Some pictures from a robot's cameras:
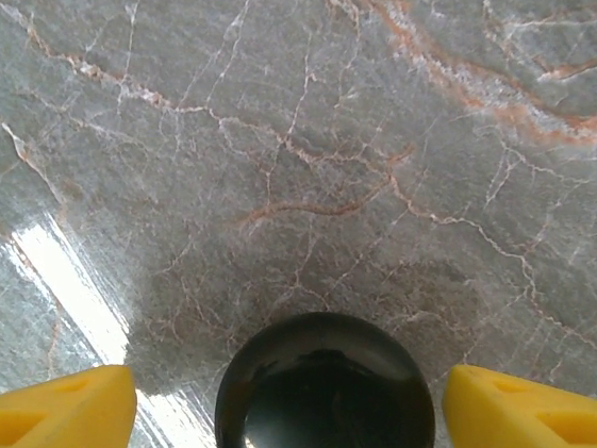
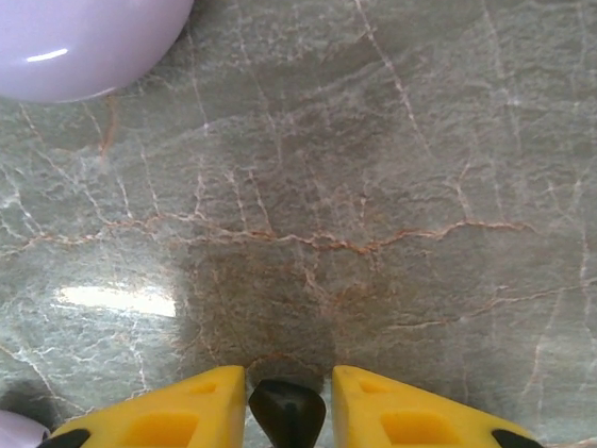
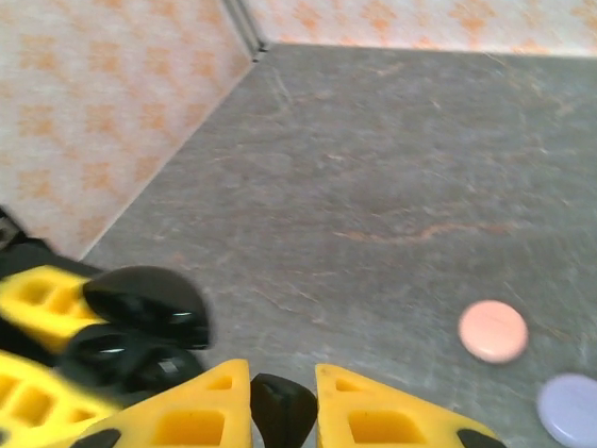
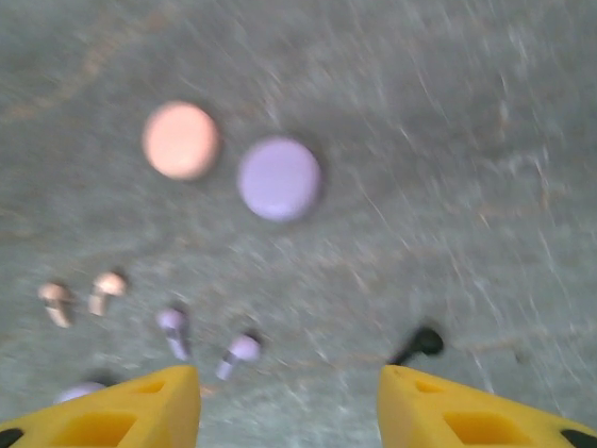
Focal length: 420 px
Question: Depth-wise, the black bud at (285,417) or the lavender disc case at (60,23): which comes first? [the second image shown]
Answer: the lavender disc case

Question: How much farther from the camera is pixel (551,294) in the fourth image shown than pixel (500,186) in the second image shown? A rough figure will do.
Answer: 5 inches

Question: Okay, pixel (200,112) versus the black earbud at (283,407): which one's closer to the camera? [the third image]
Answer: the black earbud at (283,407)

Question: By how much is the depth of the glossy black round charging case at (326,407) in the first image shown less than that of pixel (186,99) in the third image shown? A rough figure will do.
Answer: 27 inches

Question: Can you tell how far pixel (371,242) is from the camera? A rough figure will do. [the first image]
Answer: 4 inches

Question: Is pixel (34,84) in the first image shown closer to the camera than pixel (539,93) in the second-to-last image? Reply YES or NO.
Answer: YES

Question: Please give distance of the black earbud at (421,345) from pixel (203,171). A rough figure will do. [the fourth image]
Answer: 7 inches

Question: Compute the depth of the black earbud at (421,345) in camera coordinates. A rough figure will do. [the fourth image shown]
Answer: 9 inches

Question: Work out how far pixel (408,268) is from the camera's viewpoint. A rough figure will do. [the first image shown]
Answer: 4 inches

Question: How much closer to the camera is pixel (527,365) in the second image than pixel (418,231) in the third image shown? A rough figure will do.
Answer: 13 inches

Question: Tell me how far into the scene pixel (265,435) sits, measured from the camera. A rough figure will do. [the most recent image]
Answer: 10 inches

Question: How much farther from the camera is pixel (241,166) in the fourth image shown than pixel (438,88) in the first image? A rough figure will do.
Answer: 7 inches

